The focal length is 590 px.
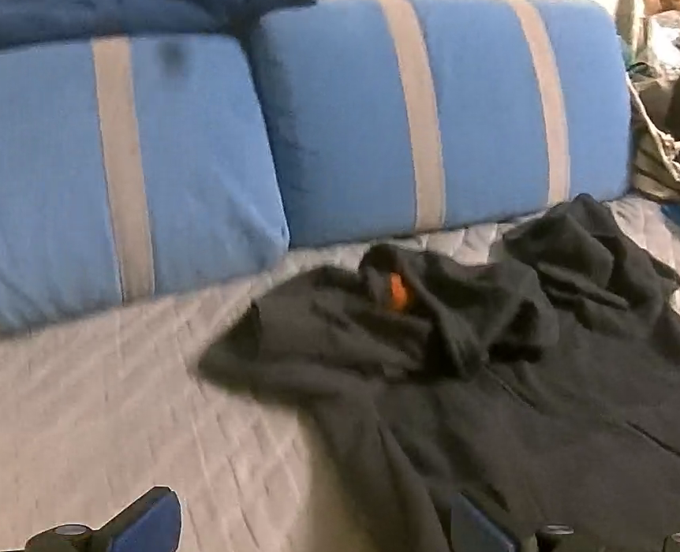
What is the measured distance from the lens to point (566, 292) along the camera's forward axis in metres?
0.64

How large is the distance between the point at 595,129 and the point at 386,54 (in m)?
0.35

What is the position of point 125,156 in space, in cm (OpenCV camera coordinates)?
(-23.8, -14.1, 61.8)

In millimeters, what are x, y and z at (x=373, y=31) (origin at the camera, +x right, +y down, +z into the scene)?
(45, -320, 711)

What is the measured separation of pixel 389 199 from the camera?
2.481ft

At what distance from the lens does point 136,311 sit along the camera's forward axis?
66.8 cm

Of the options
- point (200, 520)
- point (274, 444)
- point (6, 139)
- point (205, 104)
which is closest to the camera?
point (200, 520)

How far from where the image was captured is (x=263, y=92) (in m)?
0.70

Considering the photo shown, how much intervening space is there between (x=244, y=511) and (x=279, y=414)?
11.1 centimetres

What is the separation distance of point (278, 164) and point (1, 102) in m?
0.34

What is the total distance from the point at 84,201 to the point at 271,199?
22.6 centimetres

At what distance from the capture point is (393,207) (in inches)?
29.94

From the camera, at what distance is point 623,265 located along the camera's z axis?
0.65m

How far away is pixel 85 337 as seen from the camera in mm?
622

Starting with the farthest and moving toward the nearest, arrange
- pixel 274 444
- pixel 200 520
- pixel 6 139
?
1. pixel 6 139
2. pixel 274 444
3. pixel 200 520

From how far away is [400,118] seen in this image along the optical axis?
0.73 metres

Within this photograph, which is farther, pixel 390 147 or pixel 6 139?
pixel 390 147

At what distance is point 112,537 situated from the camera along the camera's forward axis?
0.10 m

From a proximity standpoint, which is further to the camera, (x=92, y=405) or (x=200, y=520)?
(x=92, y=405)

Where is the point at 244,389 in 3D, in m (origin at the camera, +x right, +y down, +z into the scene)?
(-0.089, 0.106, 0.534)

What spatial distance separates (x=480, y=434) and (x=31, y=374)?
1.536ft

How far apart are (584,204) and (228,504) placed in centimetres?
59.2

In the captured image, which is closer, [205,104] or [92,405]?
[92,405]
